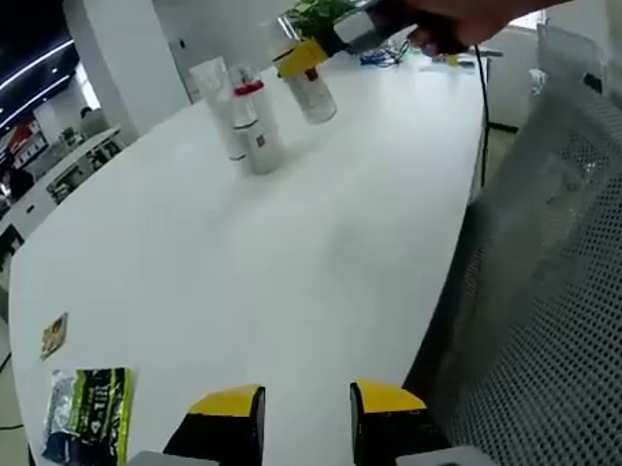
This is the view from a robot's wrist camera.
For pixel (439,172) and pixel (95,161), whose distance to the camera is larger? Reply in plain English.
Pixel (95,161) is the farther one.
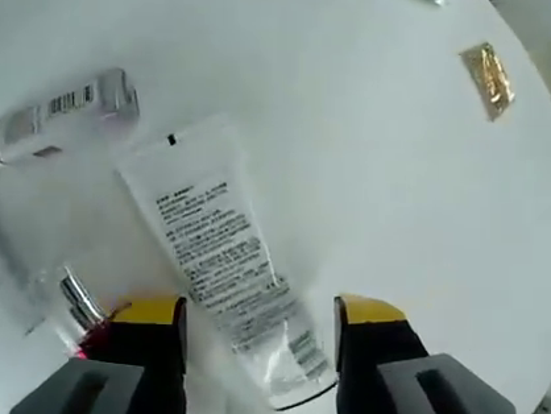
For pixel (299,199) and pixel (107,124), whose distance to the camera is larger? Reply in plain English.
Pixel (299,199) is the farther one.
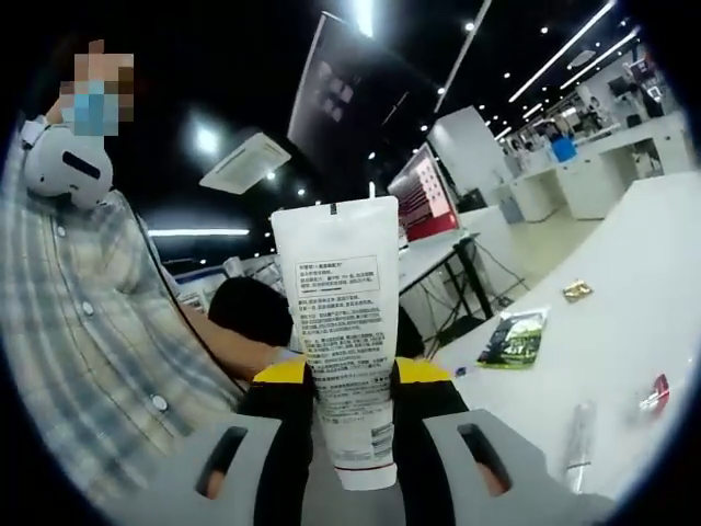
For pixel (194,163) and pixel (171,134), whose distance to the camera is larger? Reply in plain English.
Pixel (194,163) is the farther one.
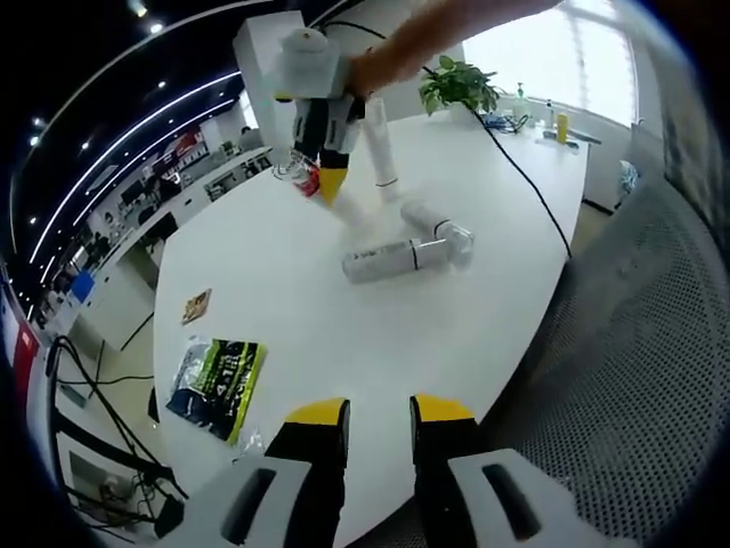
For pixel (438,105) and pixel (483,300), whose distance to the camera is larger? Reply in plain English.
Pixel (438,105) is the farther one.
